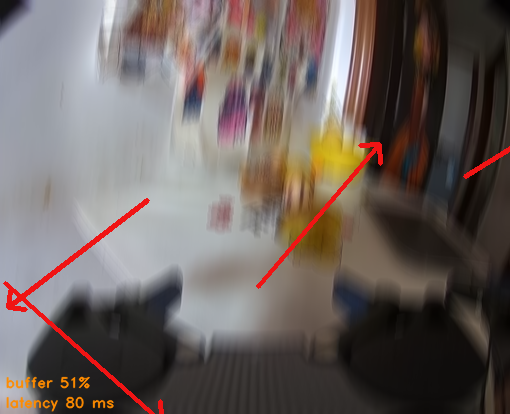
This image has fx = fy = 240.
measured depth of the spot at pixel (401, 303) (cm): 8.0
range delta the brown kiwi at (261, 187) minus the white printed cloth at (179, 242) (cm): 9.7
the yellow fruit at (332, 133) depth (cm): 56.0
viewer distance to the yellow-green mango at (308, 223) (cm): 24.5
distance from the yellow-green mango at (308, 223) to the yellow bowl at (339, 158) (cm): 42.1
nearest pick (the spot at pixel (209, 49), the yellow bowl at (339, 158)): spot at pixel (209, 49)
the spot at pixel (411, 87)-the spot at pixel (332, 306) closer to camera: spot at pixel (332, 306)
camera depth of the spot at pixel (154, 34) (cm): 23.0
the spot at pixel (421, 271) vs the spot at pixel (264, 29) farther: spot at pixel (264, 29)
